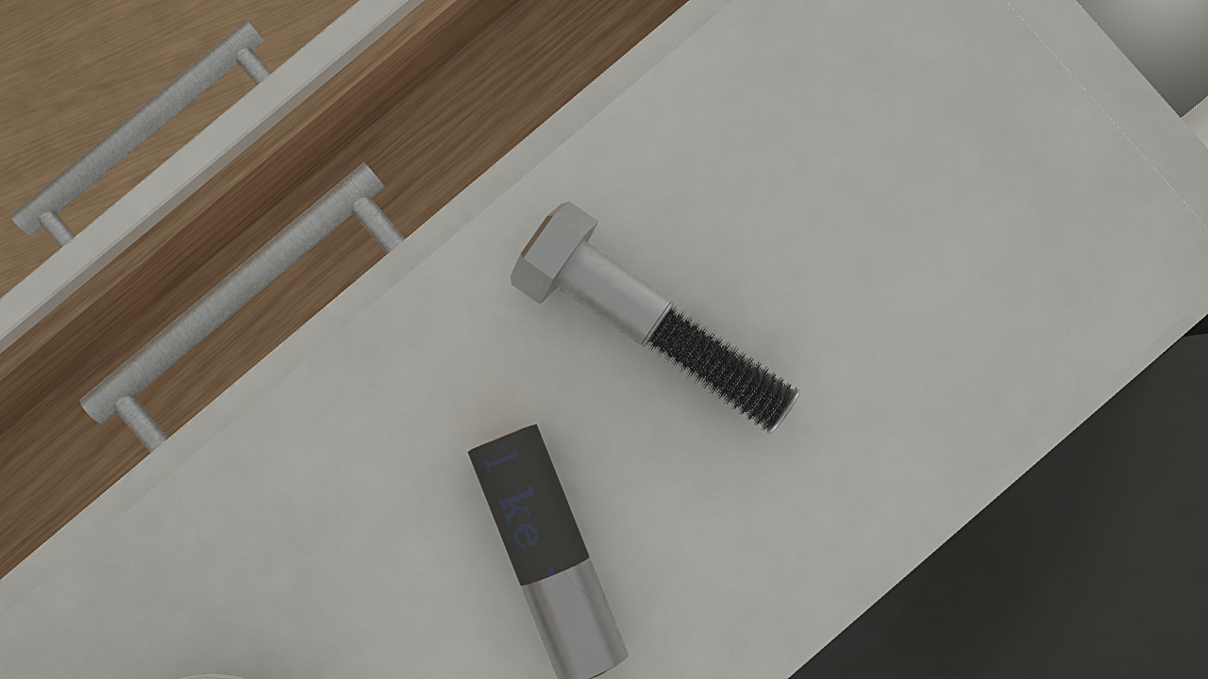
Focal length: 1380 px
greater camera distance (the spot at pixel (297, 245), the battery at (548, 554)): The spot at pixel (297, 245).
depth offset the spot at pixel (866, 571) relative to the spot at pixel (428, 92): -7.5 in.
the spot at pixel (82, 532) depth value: 16.4 in.
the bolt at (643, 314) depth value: 15.0 in.
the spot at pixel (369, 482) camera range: 15.7 in.
